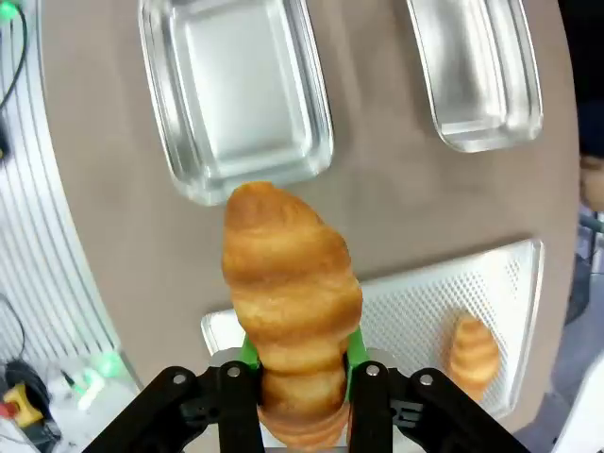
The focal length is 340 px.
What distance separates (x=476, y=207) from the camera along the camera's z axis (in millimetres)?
333

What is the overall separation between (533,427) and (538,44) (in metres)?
2.39

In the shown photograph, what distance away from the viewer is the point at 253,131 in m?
0.29

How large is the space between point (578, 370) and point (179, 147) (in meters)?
2.38

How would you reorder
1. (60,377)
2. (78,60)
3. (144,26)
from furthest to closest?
1. (60,377)
2. (78,60)
3. (144,26)

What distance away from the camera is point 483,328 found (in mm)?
346

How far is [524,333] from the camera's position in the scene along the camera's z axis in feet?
1.29

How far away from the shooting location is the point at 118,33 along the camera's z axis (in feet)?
0.83

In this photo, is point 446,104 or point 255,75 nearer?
point 255,75

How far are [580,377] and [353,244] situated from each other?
2264 millimetres

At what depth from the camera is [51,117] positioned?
10.53 inches

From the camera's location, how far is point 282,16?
26.0 cm

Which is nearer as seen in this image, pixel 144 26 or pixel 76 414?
pixel 144 26

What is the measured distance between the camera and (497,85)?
291 millimetres

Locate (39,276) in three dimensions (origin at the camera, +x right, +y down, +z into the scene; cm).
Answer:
(-44.8, 7.3, 45.5)

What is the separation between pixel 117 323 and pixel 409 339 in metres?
0.34

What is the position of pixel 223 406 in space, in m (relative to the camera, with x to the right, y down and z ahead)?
(-0.022, 0.047, 0.084)
